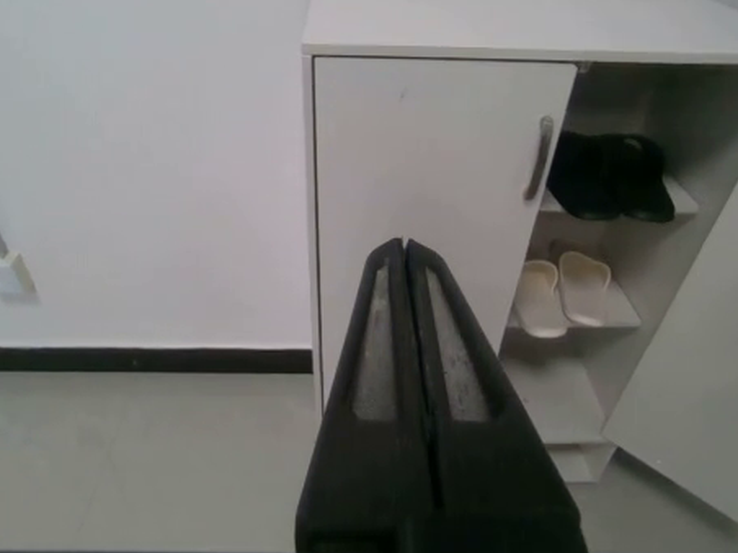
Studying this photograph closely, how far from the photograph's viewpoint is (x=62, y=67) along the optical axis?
2.354ft

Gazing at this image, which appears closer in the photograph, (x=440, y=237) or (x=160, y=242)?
(x=440, y=237)

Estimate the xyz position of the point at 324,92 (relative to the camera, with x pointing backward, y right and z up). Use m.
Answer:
(-0.469, -0.039, 0.161)

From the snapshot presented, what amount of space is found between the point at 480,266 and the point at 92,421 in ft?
2.690

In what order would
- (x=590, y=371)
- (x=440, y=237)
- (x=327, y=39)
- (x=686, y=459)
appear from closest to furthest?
1. (x=327, y=39)
2. (x=440, y=237)
3. (x=686, y=459)
4. (x=590, y=371)

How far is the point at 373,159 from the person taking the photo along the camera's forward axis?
0.514 meters

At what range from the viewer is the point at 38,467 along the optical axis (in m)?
0.938

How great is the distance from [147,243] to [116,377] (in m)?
0.349

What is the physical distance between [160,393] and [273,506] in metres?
0.337

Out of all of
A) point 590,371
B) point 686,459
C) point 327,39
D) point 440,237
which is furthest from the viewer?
point 590,371

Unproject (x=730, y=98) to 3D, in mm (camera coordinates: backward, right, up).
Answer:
(-603, 403, 198)

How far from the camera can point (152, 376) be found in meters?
1.090

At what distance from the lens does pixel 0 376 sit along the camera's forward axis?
108.1 centimetres

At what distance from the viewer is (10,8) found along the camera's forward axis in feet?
2.204

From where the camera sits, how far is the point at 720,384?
694 mm

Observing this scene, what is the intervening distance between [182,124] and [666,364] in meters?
0.755

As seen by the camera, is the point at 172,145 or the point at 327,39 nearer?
the point at 327,39

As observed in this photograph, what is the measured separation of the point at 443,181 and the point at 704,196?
1.132ft

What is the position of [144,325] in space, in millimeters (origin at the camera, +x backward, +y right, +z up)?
(-1020, -430, -94)

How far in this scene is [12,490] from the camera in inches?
35.69

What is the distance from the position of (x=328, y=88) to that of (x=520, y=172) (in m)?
0.203

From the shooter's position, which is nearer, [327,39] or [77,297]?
[327,39]

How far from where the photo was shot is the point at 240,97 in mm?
750
